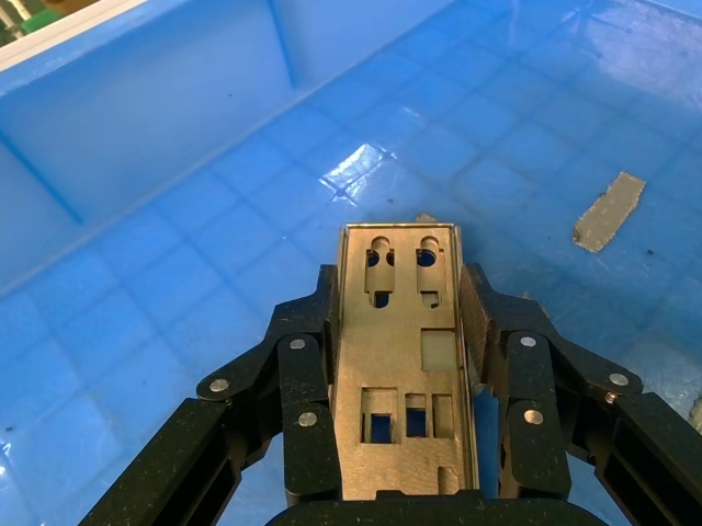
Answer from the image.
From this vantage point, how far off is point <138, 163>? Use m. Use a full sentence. Point <138, 163> sits 0.21 m from the camera.
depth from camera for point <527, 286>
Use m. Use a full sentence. Looking through the camera, point <527, 286> is about 0.18 m away.
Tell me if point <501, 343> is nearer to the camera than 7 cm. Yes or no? no
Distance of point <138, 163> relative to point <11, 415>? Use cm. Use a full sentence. The distance from point <11, 415> to point <138, 163> is 11 cm.
